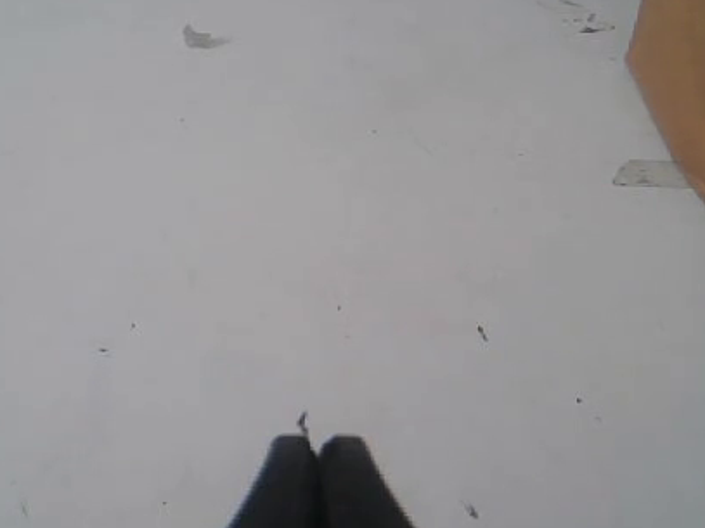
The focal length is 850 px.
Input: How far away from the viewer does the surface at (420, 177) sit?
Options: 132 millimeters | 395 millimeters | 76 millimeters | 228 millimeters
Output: 395 millimeters
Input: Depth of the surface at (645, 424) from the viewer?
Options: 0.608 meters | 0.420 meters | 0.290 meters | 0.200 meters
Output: 0.290 meters
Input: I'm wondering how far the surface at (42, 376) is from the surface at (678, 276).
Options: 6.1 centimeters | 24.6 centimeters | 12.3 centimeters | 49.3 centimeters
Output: 24.6 centimeters
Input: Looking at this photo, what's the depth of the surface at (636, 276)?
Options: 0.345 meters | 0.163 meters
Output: 0.345 meters
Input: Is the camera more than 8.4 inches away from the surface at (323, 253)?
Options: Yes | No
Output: Yes
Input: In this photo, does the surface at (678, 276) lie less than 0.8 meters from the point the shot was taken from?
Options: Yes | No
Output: Yes
